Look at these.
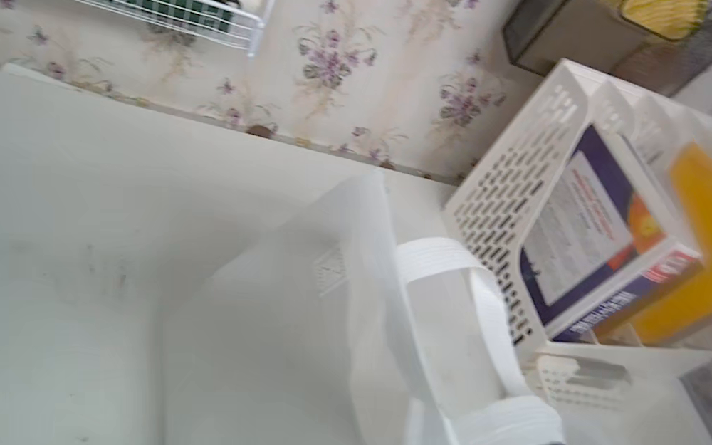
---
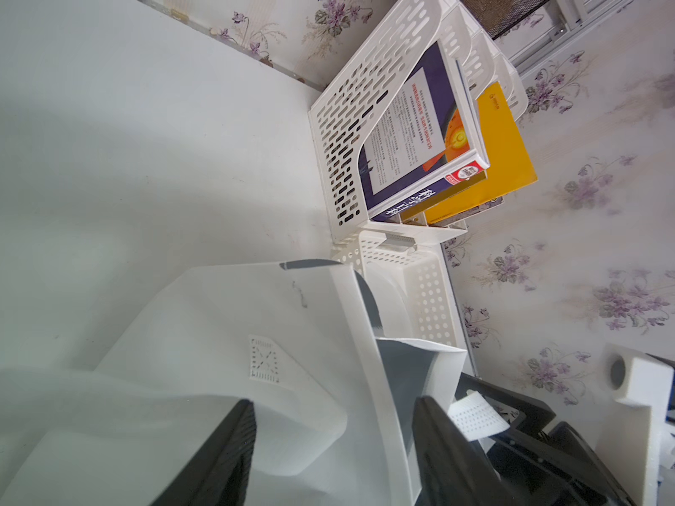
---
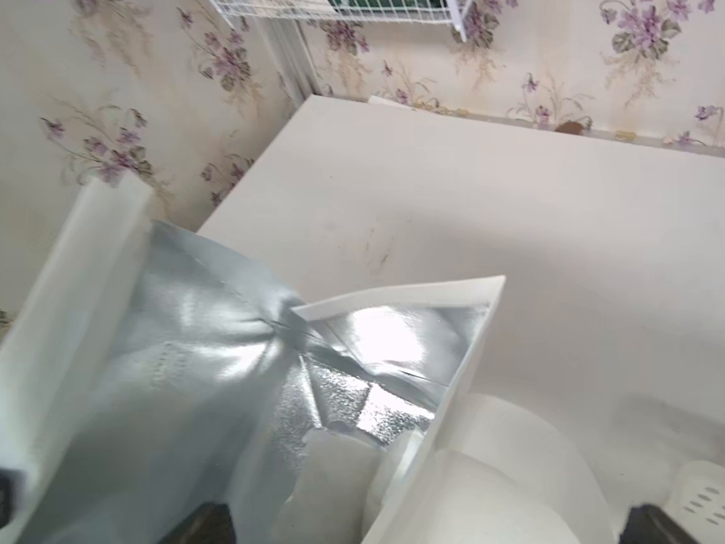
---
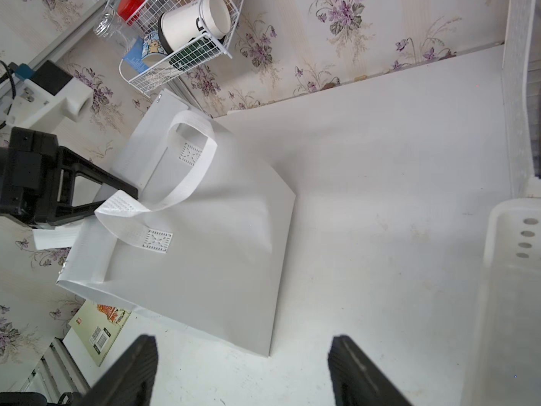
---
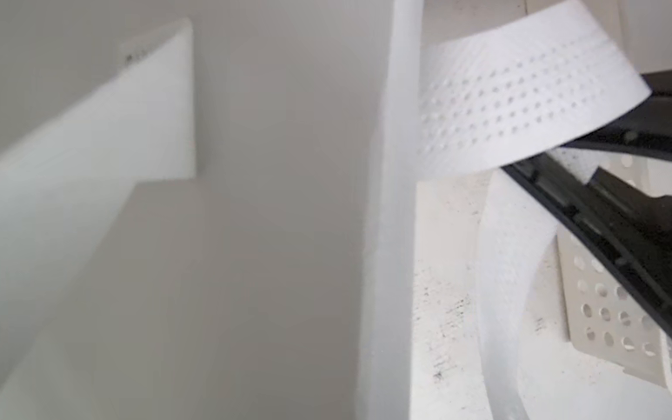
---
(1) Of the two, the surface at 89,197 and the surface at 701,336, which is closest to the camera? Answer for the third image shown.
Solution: the surface at 89,197
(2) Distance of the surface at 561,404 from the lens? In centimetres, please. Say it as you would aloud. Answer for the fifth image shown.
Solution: forty-one centimetres
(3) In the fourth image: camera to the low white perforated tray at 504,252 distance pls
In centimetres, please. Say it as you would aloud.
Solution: twenty-seven centimetres
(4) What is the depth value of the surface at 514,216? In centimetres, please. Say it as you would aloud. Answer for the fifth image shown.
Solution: sixteen centimetres
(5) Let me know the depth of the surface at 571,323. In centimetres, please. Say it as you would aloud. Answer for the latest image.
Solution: forty centimetres
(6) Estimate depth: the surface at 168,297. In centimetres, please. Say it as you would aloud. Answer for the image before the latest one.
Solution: twenty-four centimetres
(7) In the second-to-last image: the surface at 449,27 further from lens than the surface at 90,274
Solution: yes
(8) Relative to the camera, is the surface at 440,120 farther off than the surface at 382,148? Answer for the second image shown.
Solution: no
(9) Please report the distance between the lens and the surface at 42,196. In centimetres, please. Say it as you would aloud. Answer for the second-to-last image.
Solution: nineteen centimetres
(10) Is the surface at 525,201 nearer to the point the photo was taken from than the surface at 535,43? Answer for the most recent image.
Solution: no
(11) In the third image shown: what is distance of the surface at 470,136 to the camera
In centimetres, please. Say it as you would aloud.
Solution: sixty-one centimetres
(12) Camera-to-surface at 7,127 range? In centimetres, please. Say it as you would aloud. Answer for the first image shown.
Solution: fifty-two centimetres
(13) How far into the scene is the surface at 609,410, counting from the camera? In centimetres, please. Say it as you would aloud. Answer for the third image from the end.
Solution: thirty-five centimetres
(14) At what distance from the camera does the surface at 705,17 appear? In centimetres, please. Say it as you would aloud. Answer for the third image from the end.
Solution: forty-two centimetres
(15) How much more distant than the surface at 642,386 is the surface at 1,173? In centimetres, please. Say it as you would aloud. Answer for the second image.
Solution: nine centimetres
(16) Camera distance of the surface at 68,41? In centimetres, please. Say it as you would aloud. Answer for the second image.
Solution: thirty-three centimetres
